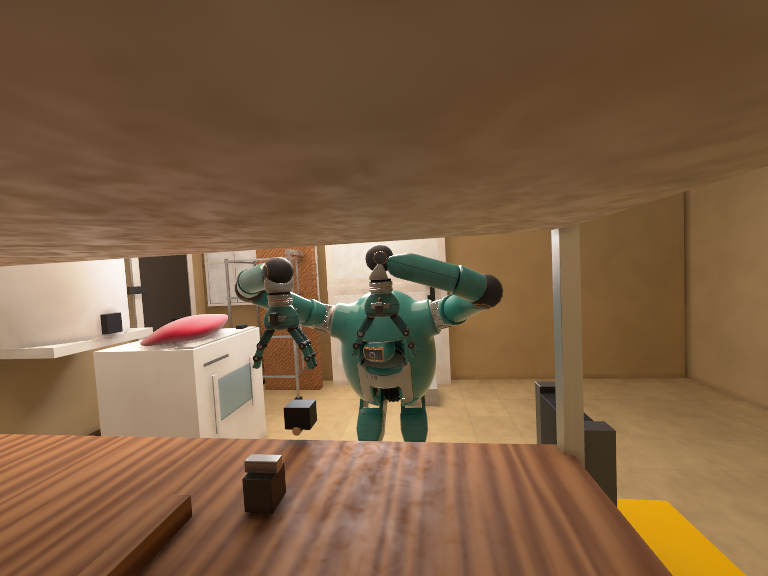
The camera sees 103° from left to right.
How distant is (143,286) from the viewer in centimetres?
286.2

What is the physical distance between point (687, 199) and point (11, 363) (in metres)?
5.660

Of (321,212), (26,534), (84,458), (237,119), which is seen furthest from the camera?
(84,458)

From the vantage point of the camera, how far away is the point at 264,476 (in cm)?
48.3

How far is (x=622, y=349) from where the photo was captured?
10.486 ft

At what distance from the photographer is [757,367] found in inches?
96.91

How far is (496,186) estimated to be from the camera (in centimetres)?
25.6

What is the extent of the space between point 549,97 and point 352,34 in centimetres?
8.5

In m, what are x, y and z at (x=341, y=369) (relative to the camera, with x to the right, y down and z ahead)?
(-0.475, 0.911, 3.445)

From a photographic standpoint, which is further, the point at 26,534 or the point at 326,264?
the point at 326,264

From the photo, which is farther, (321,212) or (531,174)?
(321,212)

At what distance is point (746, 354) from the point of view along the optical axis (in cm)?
254.2

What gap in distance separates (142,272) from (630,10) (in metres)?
3.651

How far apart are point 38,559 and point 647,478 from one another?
8.006 feet

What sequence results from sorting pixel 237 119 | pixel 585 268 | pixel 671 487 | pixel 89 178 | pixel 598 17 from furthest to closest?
pixel 585 268 > pixel 671 487 > pixel 89 178 > pixel 237 119 > pixel 598 17

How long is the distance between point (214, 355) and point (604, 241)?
143.74 inches

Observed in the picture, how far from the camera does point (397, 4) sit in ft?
0.255

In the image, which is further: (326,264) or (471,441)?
(326,264)

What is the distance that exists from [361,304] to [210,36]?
1.089 metres

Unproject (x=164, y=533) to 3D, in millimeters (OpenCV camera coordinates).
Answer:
(-305, 341, 429)

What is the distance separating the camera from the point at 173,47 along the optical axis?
8.8 centimetres

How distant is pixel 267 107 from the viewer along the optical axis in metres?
0.121

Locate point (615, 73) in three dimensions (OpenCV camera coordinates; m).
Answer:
(0.083, -0.077, 0.111)
